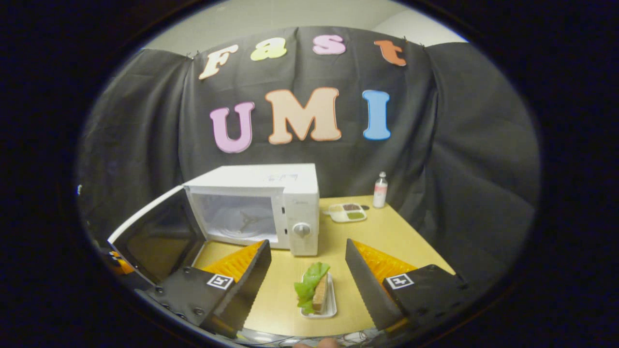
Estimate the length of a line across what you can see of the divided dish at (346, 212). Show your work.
Actual span ≈ 18.7 cm
Edge pixels: (325, 214), (365, 211)
Apparent span = √((365 - 325)² + (214 - 211)²) = 40 px
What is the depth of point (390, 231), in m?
0.532
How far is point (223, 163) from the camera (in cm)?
78.7
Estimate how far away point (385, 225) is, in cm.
57.2
